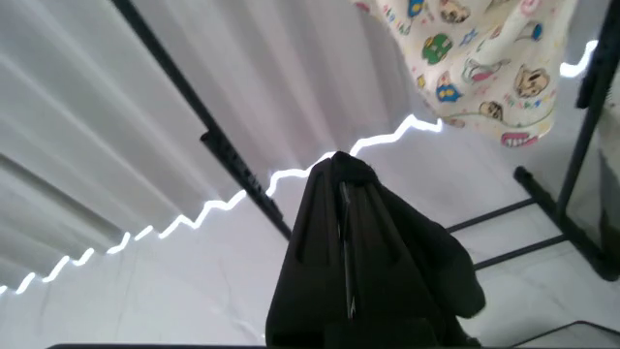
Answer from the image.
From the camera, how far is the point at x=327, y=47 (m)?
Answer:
1.113 m or so.
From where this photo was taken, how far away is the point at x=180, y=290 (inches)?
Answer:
Depth: 50.4 in.
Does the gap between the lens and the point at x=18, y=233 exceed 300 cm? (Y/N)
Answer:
N.
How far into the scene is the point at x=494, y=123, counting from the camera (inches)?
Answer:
19.7 in or so.
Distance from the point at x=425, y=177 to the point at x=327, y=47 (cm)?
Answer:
Roughly 61.0 cm.
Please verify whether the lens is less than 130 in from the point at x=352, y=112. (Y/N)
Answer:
Y.
